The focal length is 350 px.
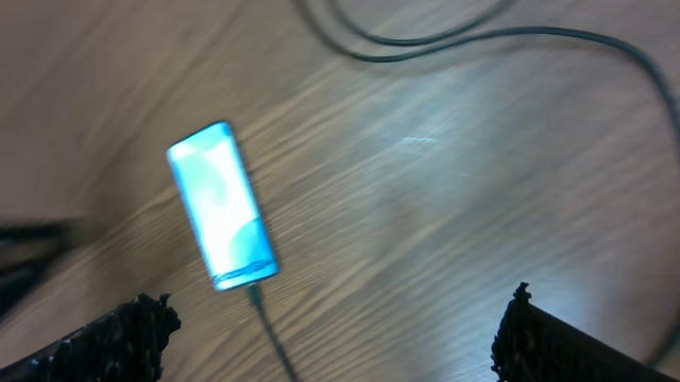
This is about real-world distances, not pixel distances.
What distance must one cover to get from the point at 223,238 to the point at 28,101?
32.3cm

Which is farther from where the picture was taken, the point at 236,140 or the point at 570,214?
the point at 236,140

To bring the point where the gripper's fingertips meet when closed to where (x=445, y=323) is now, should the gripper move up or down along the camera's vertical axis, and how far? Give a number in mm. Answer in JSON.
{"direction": "down", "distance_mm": 78}

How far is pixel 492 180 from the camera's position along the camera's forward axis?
0.269 metres

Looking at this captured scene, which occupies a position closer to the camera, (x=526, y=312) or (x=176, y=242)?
(x=526, y=312)

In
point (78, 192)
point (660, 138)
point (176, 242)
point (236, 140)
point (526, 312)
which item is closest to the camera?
point (526, 312)

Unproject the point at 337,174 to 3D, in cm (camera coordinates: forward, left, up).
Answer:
(30.7, 0.0, 1.3)

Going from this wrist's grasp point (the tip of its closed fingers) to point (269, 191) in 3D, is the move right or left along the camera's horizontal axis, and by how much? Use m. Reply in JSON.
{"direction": "left", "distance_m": 0.064}

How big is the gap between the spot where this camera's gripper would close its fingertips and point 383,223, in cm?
20.7

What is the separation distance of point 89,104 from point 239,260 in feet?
0.847

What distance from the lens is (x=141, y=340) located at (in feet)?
0.269

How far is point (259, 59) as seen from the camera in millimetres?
322

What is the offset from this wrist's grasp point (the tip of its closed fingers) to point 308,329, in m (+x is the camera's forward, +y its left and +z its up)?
(0.232, 0.027, -0.098)

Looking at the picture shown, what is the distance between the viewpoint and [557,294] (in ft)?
0.856

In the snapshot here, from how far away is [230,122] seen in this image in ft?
1.104

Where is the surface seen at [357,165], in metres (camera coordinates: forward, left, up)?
(0.301, -0.018, 0.021)

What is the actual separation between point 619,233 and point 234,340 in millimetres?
350

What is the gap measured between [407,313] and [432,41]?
227 millimetres

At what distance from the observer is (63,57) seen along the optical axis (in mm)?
401

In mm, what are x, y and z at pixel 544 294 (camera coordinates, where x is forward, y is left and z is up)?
(264, -160, -81)

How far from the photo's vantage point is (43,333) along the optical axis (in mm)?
445

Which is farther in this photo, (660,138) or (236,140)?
(236,140)

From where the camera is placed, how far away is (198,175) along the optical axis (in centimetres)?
34.5

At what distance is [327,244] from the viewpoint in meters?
0.315

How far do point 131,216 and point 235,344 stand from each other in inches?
7.20

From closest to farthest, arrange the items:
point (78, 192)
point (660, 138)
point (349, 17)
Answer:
point (660, 138)
point (349, 17)
point (78, 192)

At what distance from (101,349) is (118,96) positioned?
39.0 centimetres
